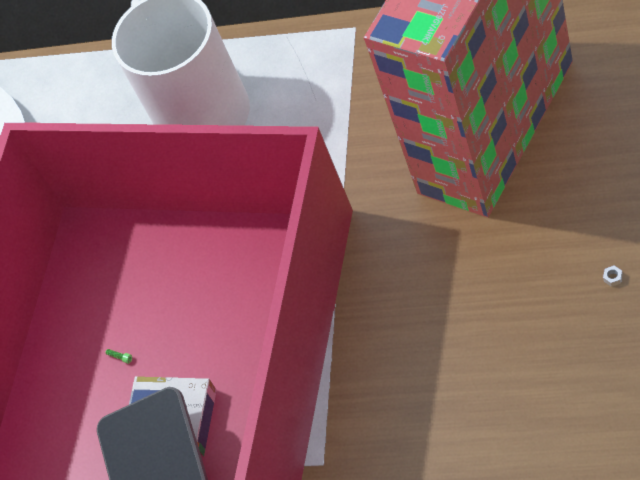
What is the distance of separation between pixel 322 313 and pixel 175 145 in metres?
0.17

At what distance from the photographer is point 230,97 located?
1.32 m

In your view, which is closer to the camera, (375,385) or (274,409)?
(274,409)

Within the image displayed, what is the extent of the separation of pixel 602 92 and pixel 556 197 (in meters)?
0.10

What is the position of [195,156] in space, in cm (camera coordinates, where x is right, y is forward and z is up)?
(-9.7, 123.8, 6.5)

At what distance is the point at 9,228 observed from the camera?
1.26 meters

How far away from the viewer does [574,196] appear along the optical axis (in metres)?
1.24

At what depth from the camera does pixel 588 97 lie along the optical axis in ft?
4.22

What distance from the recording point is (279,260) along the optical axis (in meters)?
1.27

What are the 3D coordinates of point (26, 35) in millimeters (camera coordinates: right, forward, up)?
(-326, 1763, 227)

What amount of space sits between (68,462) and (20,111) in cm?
34.0

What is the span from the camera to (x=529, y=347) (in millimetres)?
1184

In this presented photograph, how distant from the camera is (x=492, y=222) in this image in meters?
1.25

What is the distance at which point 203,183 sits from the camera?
1.27 meters

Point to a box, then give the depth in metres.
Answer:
(467, 88), 1.127 metres

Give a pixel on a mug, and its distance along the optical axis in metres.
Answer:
(189,83), 1.270 metres

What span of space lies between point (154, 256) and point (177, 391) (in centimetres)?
16.7

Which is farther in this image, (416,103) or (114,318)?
(114,318)

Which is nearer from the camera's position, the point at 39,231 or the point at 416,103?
the point at 416,103
